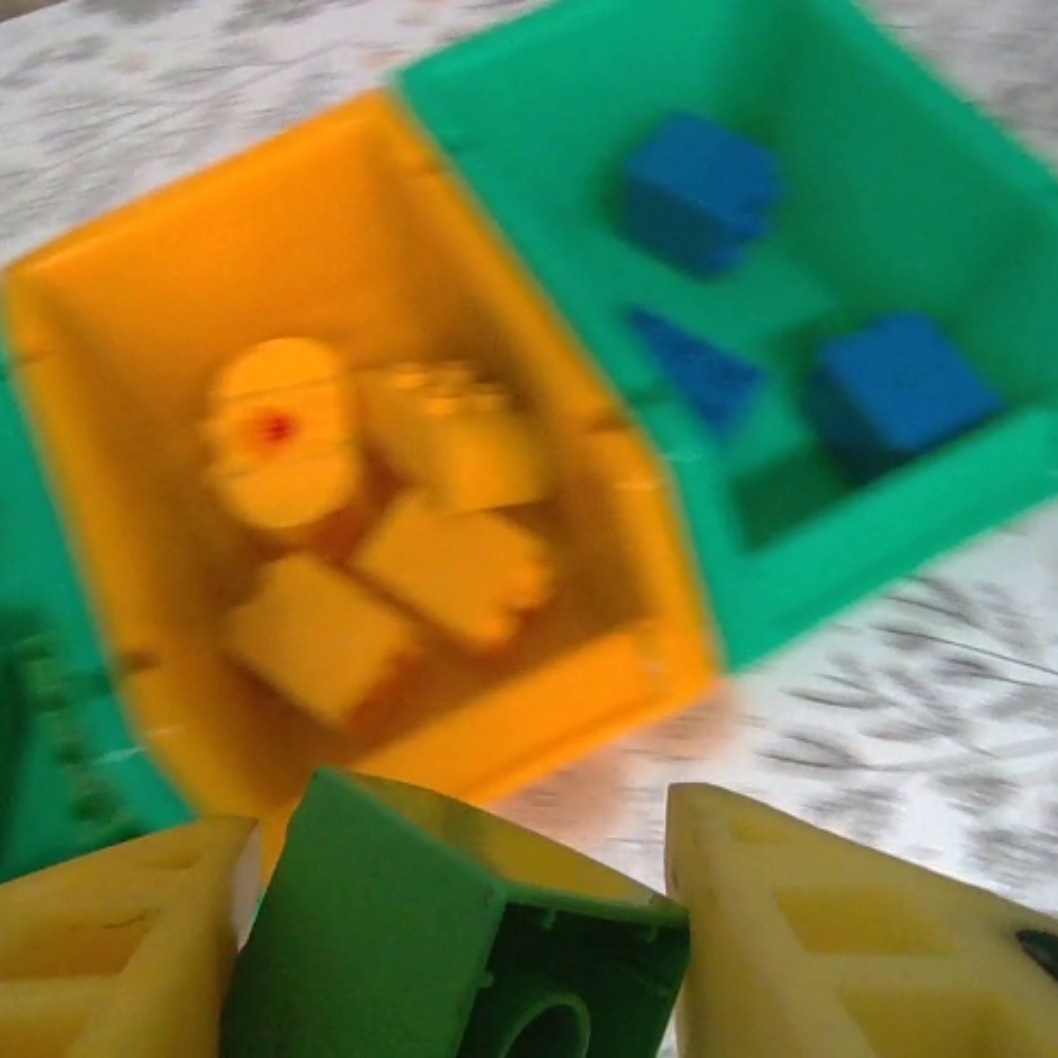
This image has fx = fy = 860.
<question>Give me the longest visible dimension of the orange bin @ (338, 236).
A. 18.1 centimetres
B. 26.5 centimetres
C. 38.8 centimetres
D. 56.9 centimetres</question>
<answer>A.</answer>
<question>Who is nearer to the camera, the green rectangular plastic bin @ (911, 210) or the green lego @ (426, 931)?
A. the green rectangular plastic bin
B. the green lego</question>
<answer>B.</answer>
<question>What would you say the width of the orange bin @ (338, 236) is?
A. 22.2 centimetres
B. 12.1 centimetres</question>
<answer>B.</answer>
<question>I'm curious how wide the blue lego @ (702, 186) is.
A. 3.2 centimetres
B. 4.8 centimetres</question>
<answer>B.</answer>
